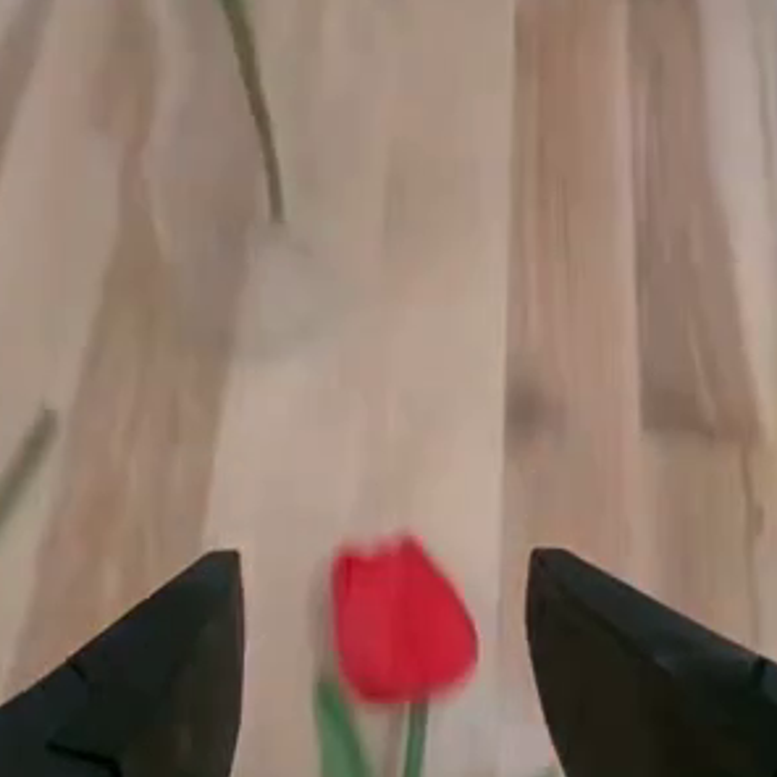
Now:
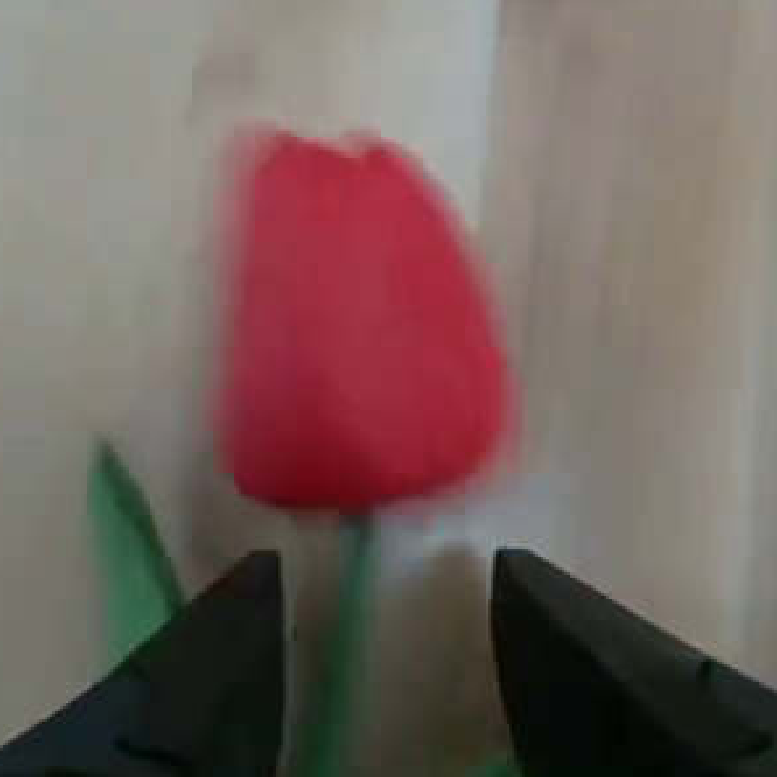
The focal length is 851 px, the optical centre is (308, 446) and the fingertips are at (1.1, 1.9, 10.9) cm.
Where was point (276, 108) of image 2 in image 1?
[392, 516]
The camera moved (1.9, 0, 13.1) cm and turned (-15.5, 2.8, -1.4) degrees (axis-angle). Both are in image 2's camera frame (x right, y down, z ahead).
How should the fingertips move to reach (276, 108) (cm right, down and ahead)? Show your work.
Same point in image 1: (392, 516)
Lens distortion: small
Without the rotation = (392, 516) rotated by (15.5, -2.8, 1.4) degrees = (352, 285)
Parallax in y = 285 - 108 = 177 px
Pixels from centre = 285 - 446 = -161 px
Depth = (focal length * move down - pixels from centre * move ahead) / parallax = (851 * 0 - (-161) * 13.1) / 177 = (0 - (-2109.1)) / 177 = 2109.1 / 177 = 11.9 cm
Right of the camera = (x - centre x) * depth / focal length = (276 - 308) * 11.9 / 851 = -0.4 cm
Down from the camera = (y - centre y) * depth / focal length = (108 - 446) * 11.9 / 851 = -4.7 cm
From the fingertips = (right, down, depth) - fingertips = (-0.4, -4.7, 11.9) - (1.1, 1.9, 10.9) = (-1.5, -6.6, 1.0) cm
Would the fingertips close on that exact spot? no
